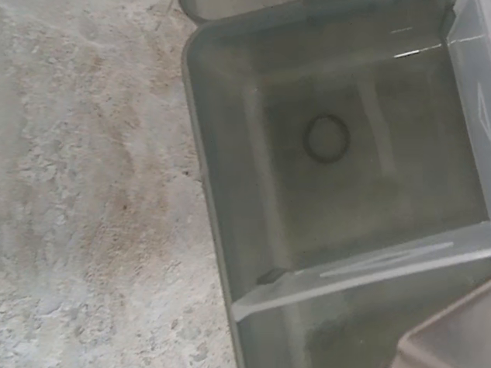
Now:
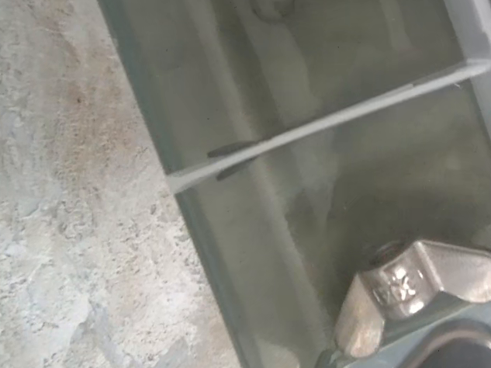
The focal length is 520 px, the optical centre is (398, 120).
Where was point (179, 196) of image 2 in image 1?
[238, 323]
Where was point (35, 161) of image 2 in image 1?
[67, 260]
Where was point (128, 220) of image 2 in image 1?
[147, 332]
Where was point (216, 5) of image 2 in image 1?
[271, 140]
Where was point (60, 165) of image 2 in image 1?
[91, 268]
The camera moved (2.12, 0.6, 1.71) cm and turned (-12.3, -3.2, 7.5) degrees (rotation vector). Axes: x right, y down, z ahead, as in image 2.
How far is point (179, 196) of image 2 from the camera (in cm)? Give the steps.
Match in image 1: (238, 323)
Lens distortion: small, but non-square pixels can throw off triangulation
Depth ≈ 11.0 cm
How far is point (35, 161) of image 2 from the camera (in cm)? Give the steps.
Match in image 1: (67, 260)
Lens distortion: small, but non-square pixels can throw off triangulation
Depth ≈ 16.8 cm
